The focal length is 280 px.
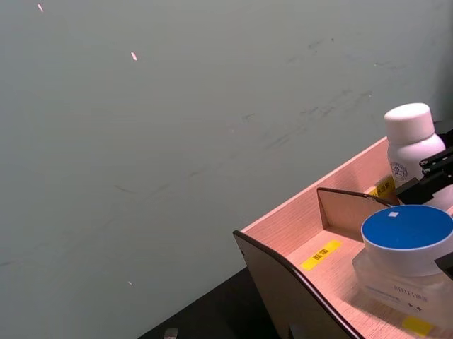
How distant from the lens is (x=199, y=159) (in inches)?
15.99

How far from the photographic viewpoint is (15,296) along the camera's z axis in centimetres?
35.7

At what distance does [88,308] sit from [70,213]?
144mm

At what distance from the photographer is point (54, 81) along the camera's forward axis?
1.071ft

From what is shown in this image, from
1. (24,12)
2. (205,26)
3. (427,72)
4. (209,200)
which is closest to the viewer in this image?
(24,12)

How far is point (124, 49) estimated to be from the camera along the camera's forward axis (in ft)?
1.13

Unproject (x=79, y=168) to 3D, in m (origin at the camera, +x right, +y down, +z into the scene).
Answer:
(-0.190, 0.005, 0.354)

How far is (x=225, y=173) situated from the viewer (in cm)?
42.4

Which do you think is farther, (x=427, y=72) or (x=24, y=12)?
(x=427, y=72)

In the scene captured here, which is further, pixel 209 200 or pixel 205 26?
pixel 209 200

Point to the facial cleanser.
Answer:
[410,141]

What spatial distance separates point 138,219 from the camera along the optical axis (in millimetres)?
392

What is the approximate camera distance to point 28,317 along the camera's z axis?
368 millimetres

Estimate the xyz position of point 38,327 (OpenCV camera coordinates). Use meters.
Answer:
(-0.256, 0.220, 0.374)

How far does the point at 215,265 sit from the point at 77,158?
0.857 ft

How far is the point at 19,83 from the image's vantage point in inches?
12.42

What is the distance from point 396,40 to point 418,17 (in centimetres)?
6.4

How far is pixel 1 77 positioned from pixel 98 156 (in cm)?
13.3
